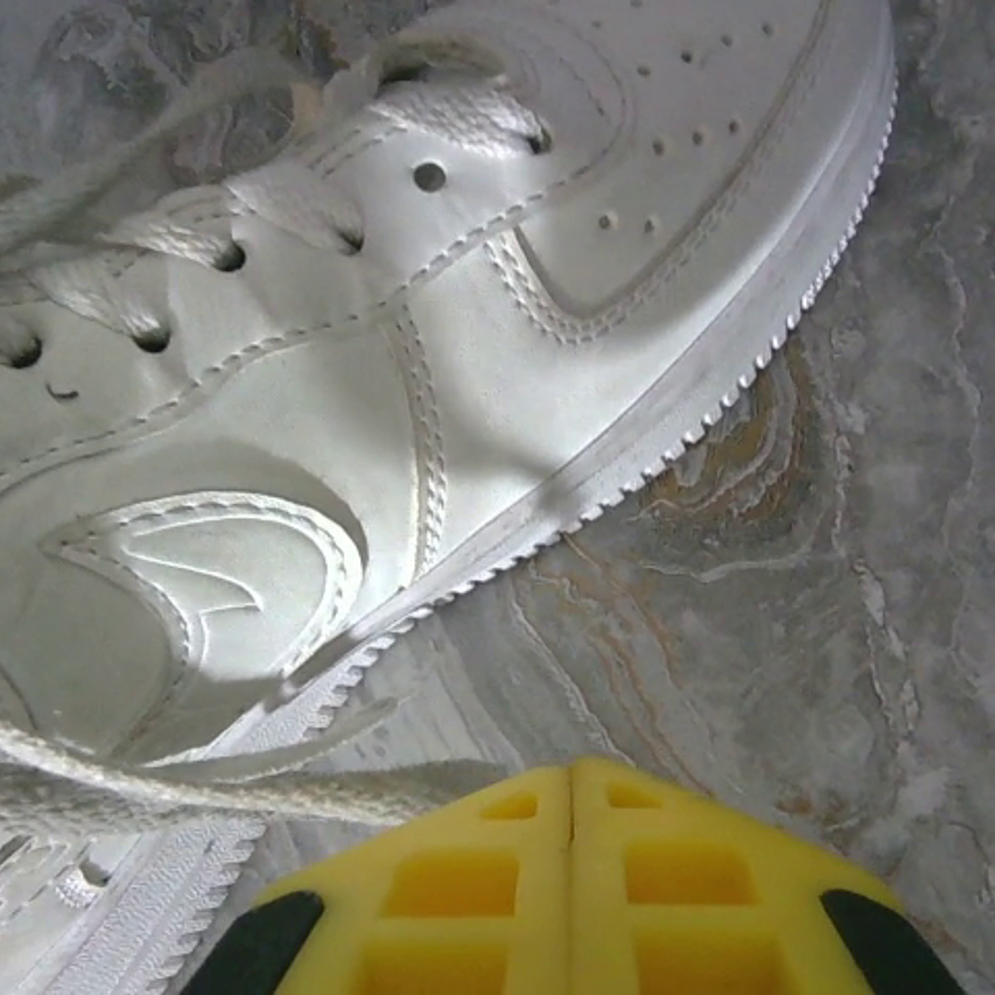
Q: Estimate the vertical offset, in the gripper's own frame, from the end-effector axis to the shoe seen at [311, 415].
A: 0.040 meters up.
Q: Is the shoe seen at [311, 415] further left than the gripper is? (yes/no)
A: Yes.
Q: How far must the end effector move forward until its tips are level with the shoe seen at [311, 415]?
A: 0.021 meters.
